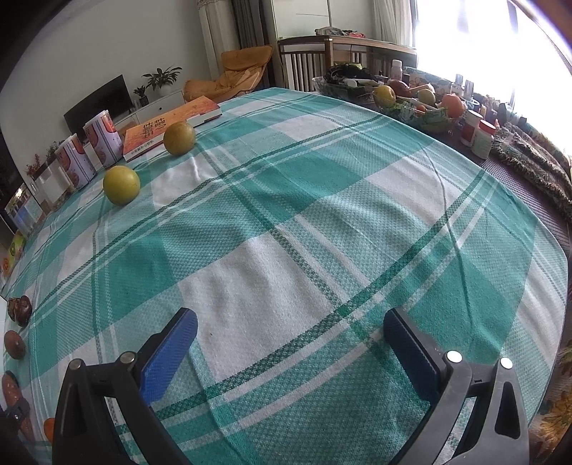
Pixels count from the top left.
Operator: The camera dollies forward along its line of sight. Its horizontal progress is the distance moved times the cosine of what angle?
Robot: Approximately 48°
